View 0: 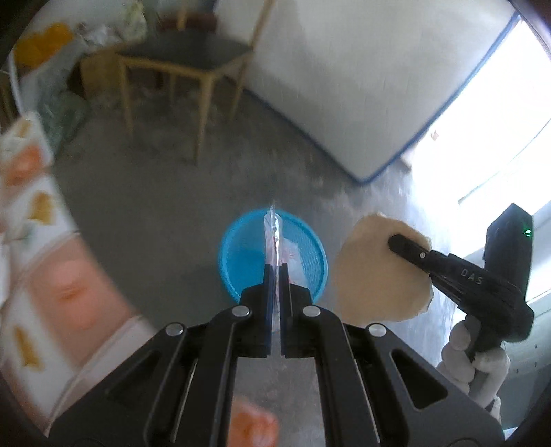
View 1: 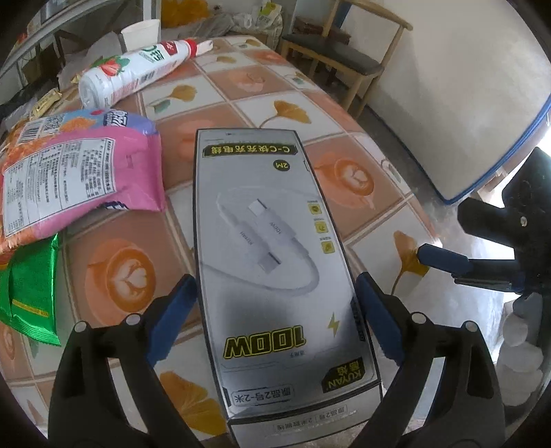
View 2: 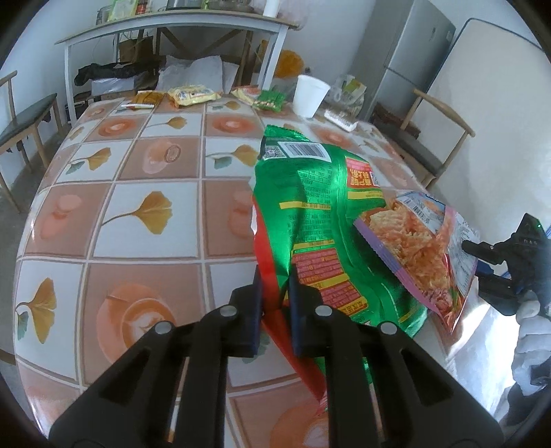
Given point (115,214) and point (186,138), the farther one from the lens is point (186,138).
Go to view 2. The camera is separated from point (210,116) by 324 millimeters.
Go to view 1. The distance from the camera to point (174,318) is 80 millimeters.
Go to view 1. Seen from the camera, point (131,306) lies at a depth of 101 millimeters.
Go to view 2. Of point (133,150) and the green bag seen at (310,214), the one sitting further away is point (133,150).
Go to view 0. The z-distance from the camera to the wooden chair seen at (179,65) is 407 millimeters.
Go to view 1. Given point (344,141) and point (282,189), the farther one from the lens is point (344,141).
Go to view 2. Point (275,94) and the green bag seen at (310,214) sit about 357 millimeters from each other.
